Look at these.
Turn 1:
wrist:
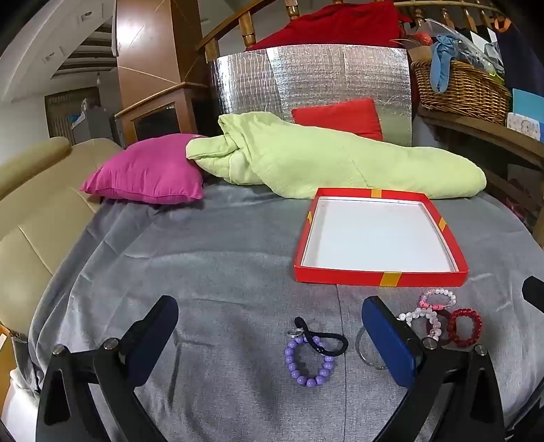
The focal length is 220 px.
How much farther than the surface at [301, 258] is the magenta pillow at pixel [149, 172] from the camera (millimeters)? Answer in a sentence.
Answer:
The range offset of the magenta pillow at pixel [149, 172] beyond the surface at [301, 258] is 212 mm.
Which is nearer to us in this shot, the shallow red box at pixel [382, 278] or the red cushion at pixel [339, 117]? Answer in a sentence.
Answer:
Of the red cushion at pixel [339, 117] and the shallow red box at pixel [382, 278], the one nearer the lens is the shallow red box.
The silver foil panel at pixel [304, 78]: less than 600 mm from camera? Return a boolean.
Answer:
false
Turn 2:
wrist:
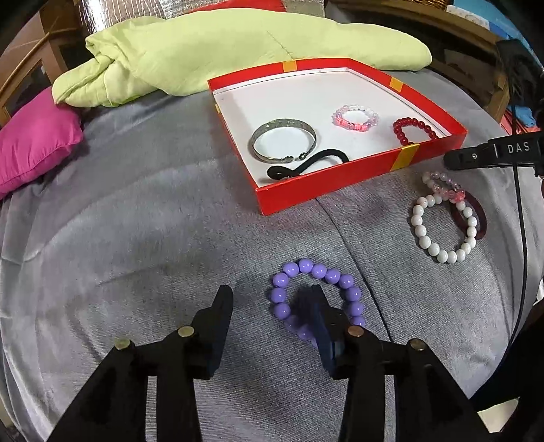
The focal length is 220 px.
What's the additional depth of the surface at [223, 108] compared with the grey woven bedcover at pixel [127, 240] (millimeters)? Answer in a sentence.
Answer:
The surface at [223, 108] is more remote from the camera than the grey woven bedcover at pixel [127, 240] by 103 mm.
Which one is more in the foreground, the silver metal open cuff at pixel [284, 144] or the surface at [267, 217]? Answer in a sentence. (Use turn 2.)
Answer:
Of the surface at [267, 217] and the silver metal open cuff at pixel [284, 144], the one nearer the lens is the surface at [267, 217].
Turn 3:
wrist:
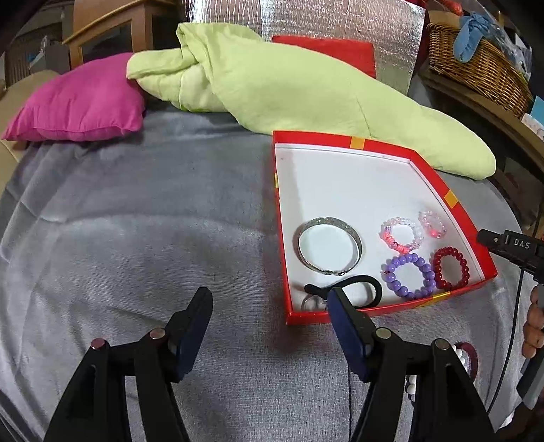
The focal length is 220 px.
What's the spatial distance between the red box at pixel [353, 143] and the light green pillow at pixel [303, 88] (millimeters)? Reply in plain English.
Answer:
Straight-line distance, the red box at pixel [353, 143] to the light green pillow at pixel [303, 88]: 121 mm.
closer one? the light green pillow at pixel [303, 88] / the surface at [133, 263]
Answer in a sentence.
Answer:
When the light green pillow at pixel [303, 88] and the surface at [133, 263] are compared by distance to the camera, the closer is the surface at [133, 263].
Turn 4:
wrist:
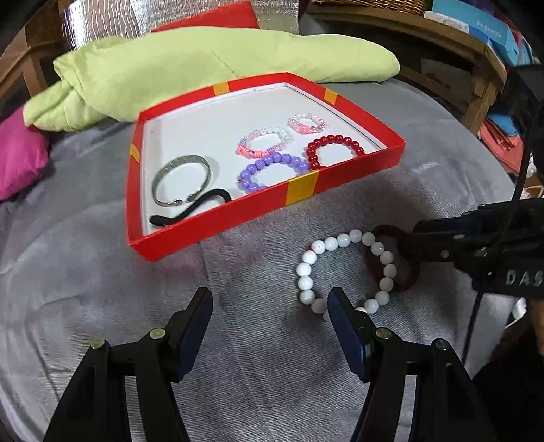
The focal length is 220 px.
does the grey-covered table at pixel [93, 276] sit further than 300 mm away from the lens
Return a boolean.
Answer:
false
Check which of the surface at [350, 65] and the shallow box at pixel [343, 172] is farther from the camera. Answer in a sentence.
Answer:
Depth comparison of the surface at [350, 65] and the shallow box at pixel [343, 172]: the farther is the surface at [350, 65].
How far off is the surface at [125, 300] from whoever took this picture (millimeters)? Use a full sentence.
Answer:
The distance between the camera and the surface at [125, 300] comes out to 130 mm.
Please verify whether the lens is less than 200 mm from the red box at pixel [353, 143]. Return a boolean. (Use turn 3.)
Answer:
false
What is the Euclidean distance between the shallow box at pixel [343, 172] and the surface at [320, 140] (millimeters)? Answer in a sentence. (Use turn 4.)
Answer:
The 3D distance between the shallow box at pixel [343, 172] and the surface at [320, 140] comes to 60 mm.
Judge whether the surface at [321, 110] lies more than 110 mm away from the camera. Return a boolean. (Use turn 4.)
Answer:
true
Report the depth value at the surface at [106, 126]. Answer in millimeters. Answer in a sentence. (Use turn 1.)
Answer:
The distance between the lens and the surface at [106, 126] is 2668 mm.
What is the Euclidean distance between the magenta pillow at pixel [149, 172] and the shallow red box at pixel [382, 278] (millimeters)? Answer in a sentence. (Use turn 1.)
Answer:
Between the magenta pillow at pixel [149, 172] and the shallow red box at pixel [382, 278], the distance is 609 mm.
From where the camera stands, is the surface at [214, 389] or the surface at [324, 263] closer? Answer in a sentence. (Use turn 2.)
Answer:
Comparing how far the surface at [214, 389] and the surface at [324, 263] are from the camera, the nearer is the surface at [214, 389].
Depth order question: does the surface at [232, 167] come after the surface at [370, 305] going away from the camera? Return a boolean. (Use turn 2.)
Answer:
true
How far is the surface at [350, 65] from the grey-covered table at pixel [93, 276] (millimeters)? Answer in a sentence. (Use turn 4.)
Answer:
As the crow flies, the surface at [350, 65] to the grey-covered table at pixel [93, 276] is 547 mm.
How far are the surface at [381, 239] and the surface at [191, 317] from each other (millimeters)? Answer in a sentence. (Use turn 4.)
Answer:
Taking depth into account, the surface at [381, 239] and the surface at [191, 317] are 143 mm apart.
